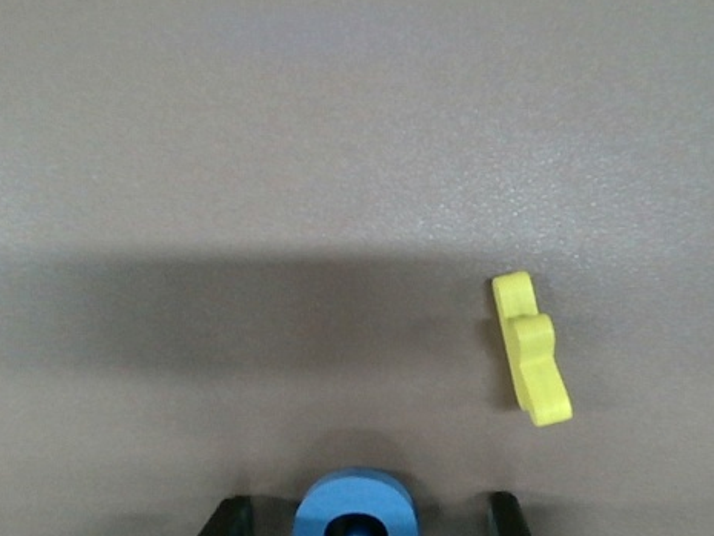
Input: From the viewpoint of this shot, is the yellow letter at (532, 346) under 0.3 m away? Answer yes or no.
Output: yes
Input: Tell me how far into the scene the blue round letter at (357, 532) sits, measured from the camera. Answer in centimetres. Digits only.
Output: 14.2
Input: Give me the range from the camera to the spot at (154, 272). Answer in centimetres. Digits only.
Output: 15.1
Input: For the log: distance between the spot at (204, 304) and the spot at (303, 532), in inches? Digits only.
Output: 2.4
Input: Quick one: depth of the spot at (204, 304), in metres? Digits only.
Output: 0.150
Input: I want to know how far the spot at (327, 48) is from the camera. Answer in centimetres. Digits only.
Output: 14.7
